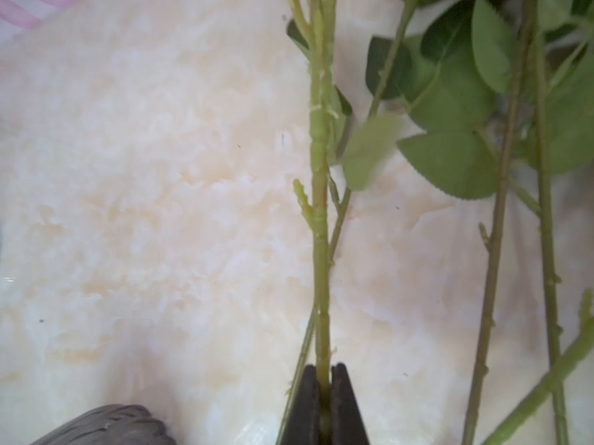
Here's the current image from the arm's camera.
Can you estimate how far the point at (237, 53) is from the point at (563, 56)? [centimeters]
20.2 centimeters.
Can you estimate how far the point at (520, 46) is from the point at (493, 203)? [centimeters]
6.5 centimeters.
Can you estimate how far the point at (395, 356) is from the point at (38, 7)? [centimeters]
54.7 centimeters.
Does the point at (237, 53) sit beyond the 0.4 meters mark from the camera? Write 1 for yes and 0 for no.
0
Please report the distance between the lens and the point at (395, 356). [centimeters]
13.9 centimeters.
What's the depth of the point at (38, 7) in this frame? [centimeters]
37.7 centimeters.
